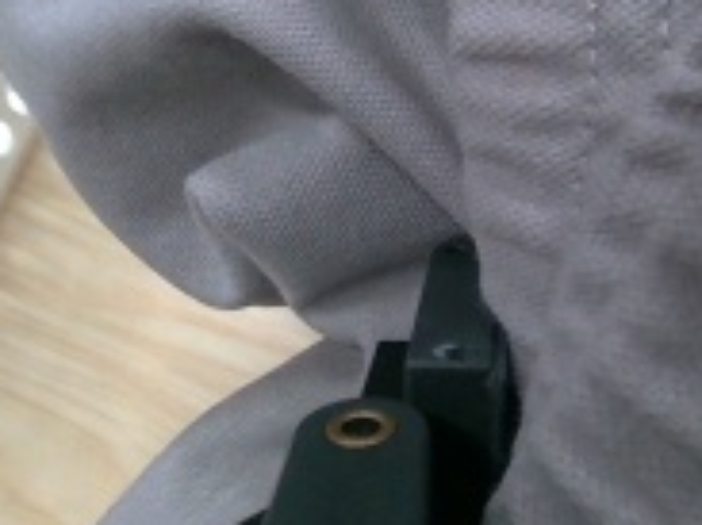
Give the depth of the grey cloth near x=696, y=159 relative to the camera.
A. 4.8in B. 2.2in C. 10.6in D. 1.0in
B.
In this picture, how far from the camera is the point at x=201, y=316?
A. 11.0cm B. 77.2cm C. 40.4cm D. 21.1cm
D.
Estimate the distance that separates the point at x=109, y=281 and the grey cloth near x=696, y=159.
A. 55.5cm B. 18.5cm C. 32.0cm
B.
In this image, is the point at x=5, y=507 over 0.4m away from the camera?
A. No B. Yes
A.
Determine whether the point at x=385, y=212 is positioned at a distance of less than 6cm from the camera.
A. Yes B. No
B.
